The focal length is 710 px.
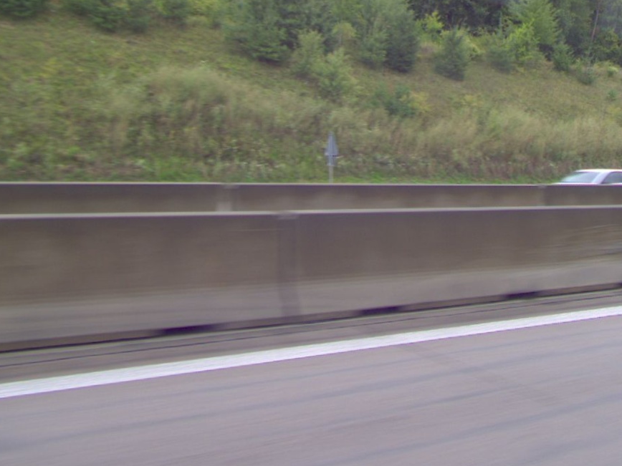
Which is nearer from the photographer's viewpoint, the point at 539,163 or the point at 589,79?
the point at 539,163

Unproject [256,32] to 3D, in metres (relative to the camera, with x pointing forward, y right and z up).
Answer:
(39.76, -3.13, 11.04)

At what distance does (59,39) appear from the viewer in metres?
35.1

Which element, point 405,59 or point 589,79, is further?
point 589,79

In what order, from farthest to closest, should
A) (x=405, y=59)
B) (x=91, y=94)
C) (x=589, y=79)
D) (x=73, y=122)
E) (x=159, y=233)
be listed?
(x=589, y=79) → (x=405, y=59) → (x=91, y=94) → (x=73, y=122) → (x=159, y=233)

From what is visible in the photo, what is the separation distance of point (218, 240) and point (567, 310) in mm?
3785

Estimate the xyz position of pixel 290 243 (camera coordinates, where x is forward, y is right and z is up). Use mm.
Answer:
(6973, -196, -90)

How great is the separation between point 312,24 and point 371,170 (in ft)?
40.0

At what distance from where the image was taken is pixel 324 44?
140 feet

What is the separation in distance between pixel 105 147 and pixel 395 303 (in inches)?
954

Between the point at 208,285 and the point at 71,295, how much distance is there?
3.89 feet

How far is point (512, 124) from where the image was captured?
1647 inches

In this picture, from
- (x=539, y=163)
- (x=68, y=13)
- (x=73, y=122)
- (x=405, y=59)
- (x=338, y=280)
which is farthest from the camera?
(x=405, y=59)

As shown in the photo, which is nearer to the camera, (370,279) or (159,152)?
(370,279)

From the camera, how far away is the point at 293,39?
41917mm

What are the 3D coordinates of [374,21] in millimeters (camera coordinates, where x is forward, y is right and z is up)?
(44083, 4066, 12988)

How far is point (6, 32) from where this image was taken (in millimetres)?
34058

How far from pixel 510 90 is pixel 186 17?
23028mm

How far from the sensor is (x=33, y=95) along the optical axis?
30.2 meters

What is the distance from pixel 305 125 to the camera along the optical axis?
35351 mm

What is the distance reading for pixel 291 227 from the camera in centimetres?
693

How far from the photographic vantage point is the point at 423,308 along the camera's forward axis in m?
7.64

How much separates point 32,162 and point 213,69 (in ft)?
41.1
